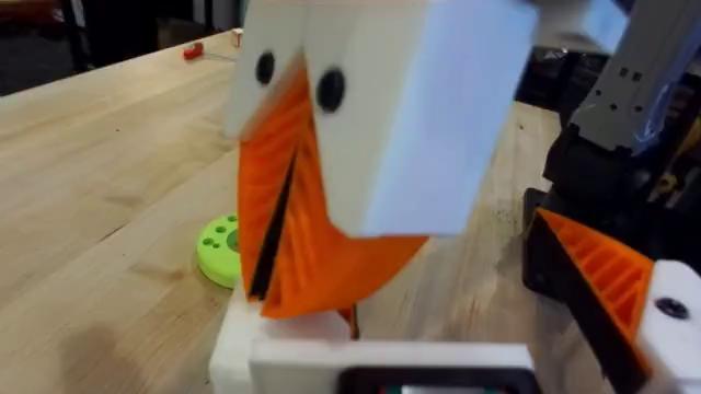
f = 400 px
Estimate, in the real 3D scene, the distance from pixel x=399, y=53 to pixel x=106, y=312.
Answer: ~12.6in
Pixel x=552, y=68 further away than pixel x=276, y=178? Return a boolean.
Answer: true
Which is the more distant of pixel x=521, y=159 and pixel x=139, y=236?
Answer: pixel x=521, y=159
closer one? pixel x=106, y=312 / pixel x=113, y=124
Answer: pixel x=106, y=312
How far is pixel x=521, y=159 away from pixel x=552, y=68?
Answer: ~50.0in
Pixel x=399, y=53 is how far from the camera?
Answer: ~3.5in
